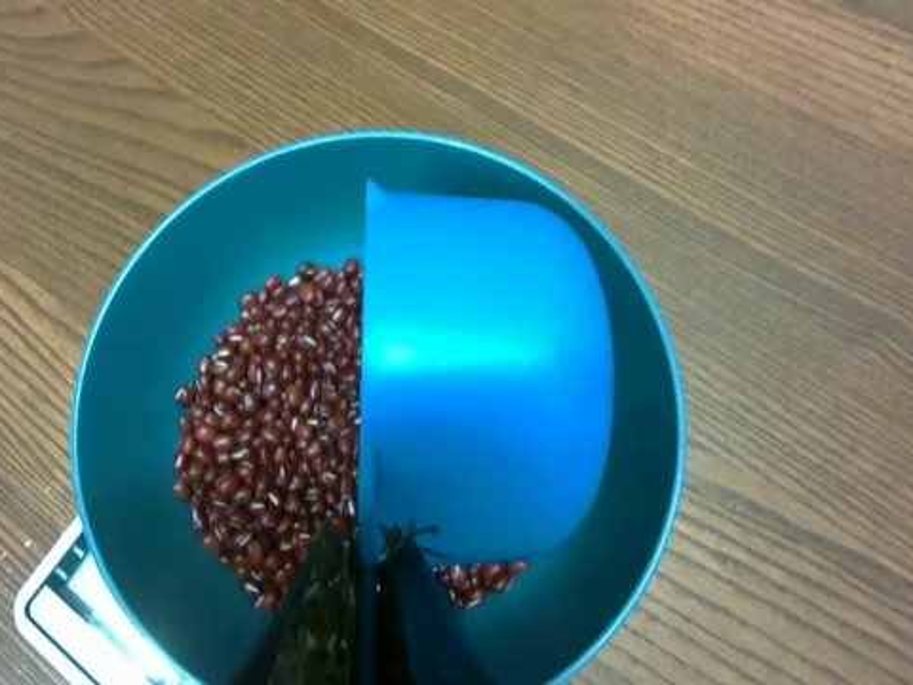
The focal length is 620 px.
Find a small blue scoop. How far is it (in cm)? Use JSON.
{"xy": [485, 324], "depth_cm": 10.7}
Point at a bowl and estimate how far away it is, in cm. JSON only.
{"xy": [274, 217], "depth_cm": 20.9}
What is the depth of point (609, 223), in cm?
29.3
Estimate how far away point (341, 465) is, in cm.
21.2
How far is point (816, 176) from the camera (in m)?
0.298
